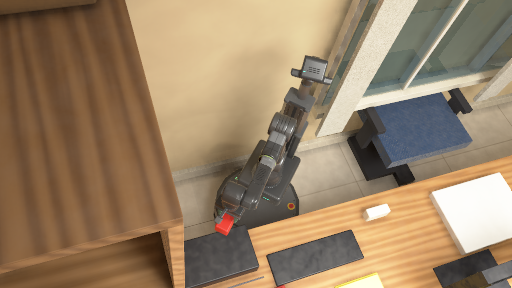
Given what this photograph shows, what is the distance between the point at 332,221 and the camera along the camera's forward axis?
228.3cm

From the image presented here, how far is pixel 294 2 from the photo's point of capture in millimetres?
1963

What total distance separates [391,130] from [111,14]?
2380 mm

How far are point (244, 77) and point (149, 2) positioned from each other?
0.751m

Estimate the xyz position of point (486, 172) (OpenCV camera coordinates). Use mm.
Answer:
(1368, 169, 2574)

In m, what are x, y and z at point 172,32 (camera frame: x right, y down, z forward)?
(-0.361, -0.483, 1.877)

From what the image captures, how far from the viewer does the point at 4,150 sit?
0.635 meters

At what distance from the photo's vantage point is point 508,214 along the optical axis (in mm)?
2391

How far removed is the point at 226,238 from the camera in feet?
6.817

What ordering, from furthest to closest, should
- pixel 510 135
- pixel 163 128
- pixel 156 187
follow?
1. pixel 510 135
2. pixel 163 128
3. pixel 156 187

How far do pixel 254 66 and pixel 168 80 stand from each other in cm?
45.4

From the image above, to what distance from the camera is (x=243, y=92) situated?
8.042ft

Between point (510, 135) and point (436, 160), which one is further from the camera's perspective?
point (510, 135)

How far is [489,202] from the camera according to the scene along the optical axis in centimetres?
241.4

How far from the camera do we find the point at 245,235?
2.098 meters

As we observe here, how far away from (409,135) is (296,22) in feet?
4.102

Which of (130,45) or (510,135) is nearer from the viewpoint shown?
(130,45)

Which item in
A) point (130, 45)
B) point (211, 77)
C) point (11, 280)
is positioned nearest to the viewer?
point (130, 45)

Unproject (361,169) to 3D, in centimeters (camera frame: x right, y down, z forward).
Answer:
(79.9, 19.3, 328.5)

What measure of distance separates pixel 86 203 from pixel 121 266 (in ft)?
1.674

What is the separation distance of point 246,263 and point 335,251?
1.544 ft

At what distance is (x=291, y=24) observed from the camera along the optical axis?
82.11 inches

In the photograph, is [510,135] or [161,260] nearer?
[161,260]
